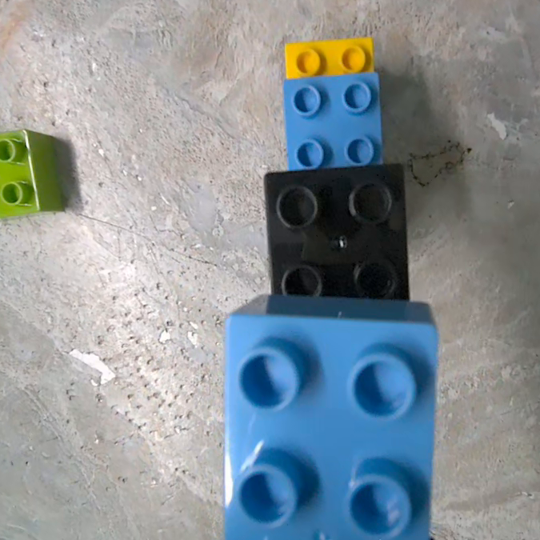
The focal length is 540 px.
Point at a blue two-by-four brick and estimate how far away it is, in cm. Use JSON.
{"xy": [329, 362], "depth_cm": 7.6}
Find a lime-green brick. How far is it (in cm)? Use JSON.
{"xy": [9, 178], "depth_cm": 22.6}
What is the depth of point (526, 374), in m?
0.245
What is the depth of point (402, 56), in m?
0.228
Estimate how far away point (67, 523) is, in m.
0.264
